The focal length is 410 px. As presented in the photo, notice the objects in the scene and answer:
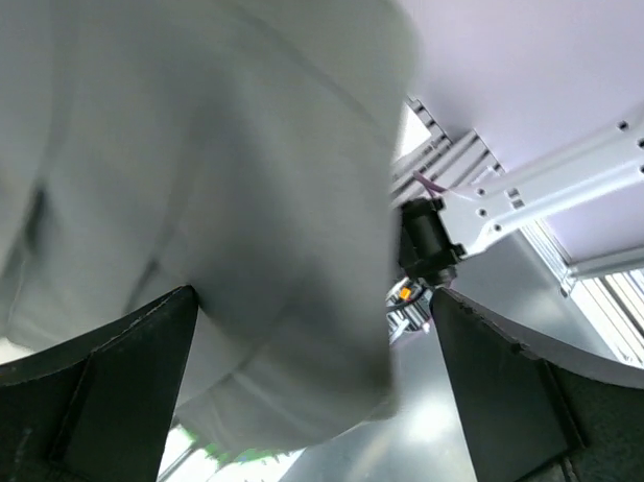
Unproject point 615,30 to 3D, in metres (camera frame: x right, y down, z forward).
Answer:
(0.344, -0.247, 0.476)

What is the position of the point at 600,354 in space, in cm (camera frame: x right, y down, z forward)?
(45.8, 18.6, 65.7)

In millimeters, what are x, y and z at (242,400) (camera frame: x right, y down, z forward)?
(-32, 65, 164)

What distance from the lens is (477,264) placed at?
0.60 metres

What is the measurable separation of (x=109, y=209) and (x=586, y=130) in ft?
2.04

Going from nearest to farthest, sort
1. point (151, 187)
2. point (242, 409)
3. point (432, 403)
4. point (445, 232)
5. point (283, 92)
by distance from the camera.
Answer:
point (283, 92)
point (151, 187)
point (242, 409)
point (445, 232)
point (432, 403)

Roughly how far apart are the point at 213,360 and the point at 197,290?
0.102ft

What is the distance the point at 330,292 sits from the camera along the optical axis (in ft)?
0.44

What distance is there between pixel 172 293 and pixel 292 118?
0.07 m

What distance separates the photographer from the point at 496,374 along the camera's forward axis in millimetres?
102

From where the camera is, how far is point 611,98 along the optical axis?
518 mm

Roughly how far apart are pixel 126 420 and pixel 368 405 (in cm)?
8.4

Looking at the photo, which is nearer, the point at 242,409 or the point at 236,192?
the point at 236,192

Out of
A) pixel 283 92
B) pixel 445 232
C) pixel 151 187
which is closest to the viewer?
pixel 283 92

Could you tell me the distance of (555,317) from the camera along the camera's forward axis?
63.7 centimetres

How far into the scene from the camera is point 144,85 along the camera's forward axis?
127mm

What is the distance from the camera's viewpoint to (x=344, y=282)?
13.3 centimetres

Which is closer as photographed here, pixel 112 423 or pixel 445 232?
pixel 112 423

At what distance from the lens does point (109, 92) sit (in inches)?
5.17

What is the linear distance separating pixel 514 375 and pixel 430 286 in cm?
33.1

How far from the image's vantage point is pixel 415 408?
48.3 cm

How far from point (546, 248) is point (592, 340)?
0.17m
